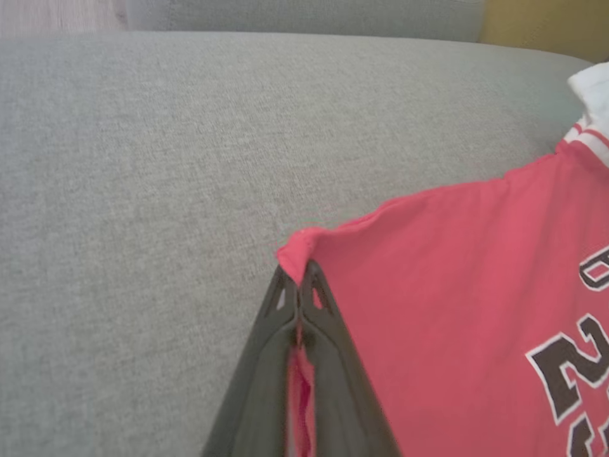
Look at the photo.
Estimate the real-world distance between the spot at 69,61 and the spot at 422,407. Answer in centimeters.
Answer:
Approximately 28.3 centimeters
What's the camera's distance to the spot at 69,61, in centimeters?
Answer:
Approximately 18.9 centimeters
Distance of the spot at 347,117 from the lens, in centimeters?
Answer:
Approximately 22.4 centimeters
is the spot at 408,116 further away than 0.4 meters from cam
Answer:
No
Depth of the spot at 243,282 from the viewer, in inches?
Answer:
Approximately 5.9 inches
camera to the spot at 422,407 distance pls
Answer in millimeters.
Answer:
Approximately 144 millimeters
